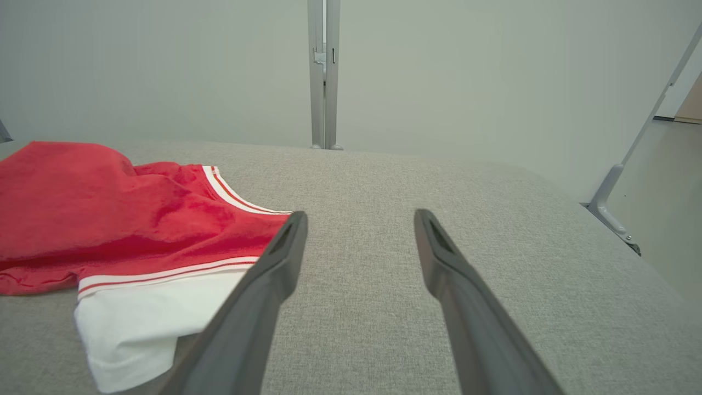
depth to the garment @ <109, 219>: 0.21m
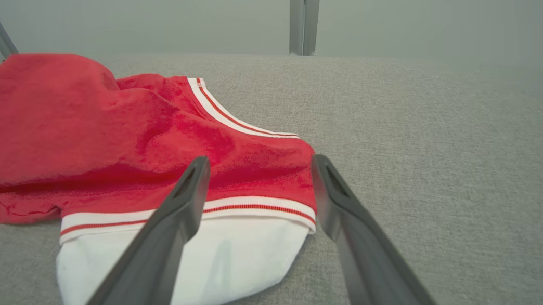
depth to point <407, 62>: 0.35m
